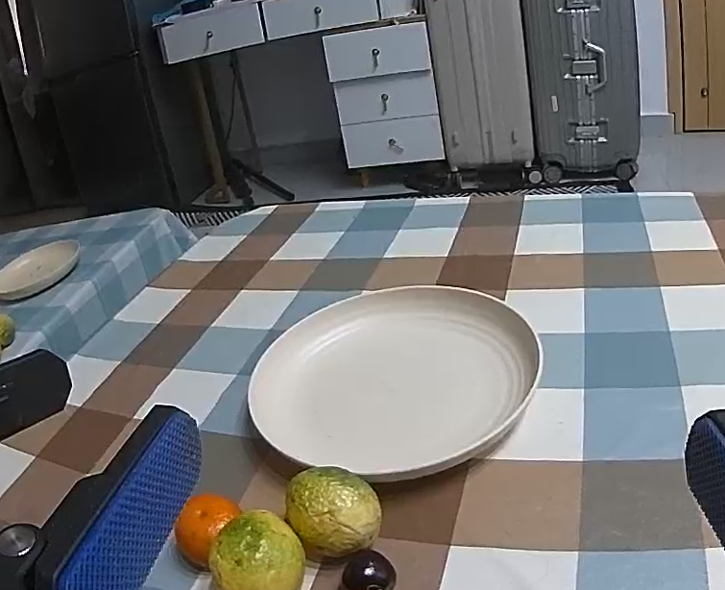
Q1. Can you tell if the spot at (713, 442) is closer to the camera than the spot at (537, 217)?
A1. Yes.

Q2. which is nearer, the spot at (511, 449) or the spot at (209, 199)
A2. spot at (511, 449)

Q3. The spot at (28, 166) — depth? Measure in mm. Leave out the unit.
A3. 2570

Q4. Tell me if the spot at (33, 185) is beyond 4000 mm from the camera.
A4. No.

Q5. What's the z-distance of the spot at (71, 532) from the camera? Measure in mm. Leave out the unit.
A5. 77

